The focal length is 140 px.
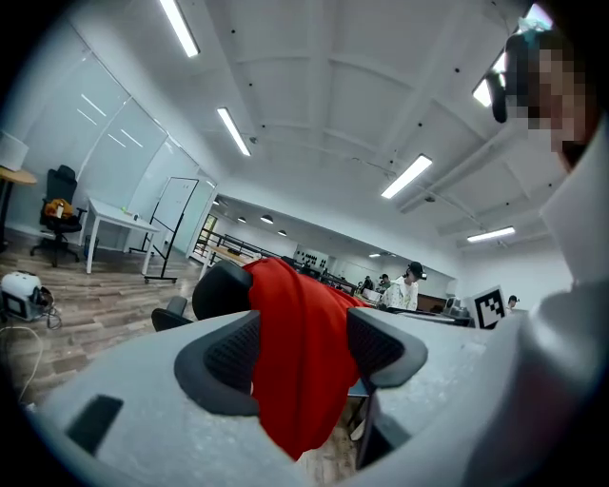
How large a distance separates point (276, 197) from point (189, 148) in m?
2.60

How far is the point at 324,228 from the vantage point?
3971 mm

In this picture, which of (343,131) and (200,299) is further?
(343,131)

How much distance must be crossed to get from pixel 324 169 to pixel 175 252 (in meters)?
5.10

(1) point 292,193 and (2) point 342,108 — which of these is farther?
(1) point 292,193

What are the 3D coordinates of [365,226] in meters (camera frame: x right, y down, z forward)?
(1.737, -0.381, 3.890)

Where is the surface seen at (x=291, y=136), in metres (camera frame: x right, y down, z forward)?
(-0.327, -2.602, 3.133)

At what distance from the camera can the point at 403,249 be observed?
3782 mm

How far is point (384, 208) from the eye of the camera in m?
3.96

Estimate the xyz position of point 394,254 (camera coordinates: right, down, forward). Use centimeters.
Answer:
(260.0, 41.5, 376.6)

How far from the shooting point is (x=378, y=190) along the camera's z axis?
3798 mm

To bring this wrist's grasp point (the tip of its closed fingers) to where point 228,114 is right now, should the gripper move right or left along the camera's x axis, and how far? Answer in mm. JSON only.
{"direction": "left", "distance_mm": 1289}

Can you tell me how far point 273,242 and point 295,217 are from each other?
104.38 inches

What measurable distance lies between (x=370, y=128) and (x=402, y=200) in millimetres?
2311

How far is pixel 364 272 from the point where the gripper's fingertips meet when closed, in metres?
5.86

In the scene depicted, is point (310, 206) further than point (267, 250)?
No

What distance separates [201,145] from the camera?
9.061 ft

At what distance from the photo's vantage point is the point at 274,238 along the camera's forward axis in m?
6.27

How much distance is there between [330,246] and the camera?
5.63 m

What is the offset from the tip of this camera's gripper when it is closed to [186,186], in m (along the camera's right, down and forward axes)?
(-2.031, -0.972, 1.869)

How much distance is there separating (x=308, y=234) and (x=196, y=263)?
412.7 centimetres

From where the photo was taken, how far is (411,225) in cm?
387.1

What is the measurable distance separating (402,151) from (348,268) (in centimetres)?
428.9

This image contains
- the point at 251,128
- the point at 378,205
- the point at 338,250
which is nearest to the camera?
the point at 251,128

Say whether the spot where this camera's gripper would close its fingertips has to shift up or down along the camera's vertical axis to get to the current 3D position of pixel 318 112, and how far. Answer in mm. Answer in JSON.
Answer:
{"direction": "up", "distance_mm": 2558}

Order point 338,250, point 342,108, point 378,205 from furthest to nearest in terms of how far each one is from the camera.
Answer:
point 338,250 > point 378,205 > point 342,108

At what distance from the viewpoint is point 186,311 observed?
155.9 centimetres
